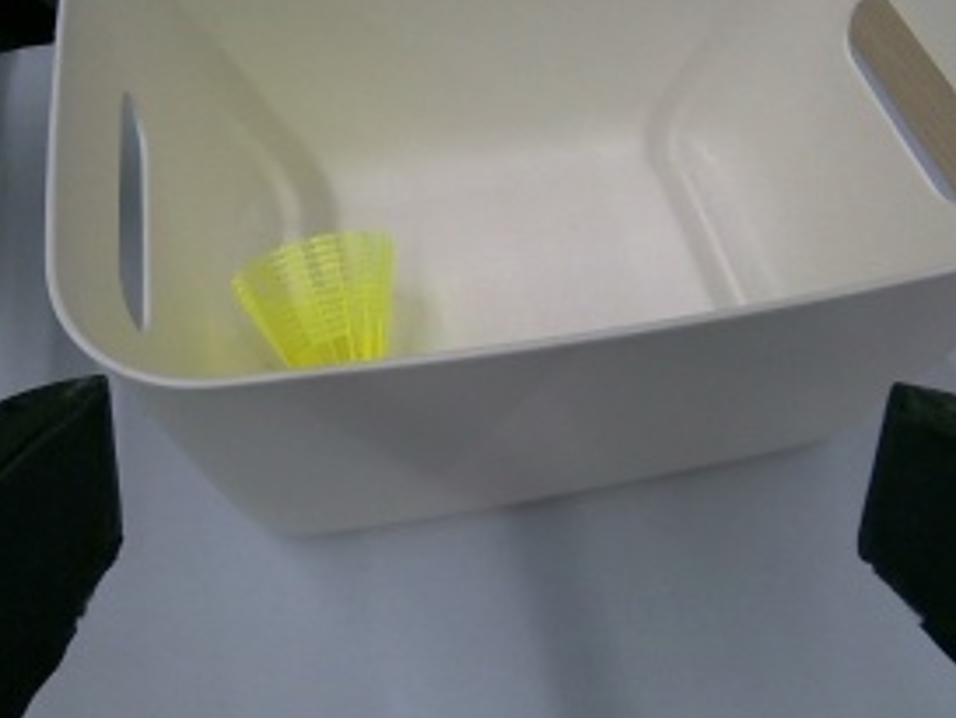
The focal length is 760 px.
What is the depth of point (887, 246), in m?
0.26
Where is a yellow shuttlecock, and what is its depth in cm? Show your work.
Location: (320, 295)
Opposite edges: (239, 299), (390, 299)
Size in the image = 390 - 239 = 151 px
Actual size ≈ 5.4 cm
Distance = focal length · actual size / size in the image = 760 · 5.4 / 151 = 27.2 cm
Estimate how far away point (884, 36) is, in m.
0.40
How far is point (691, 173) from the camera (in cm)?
35.2
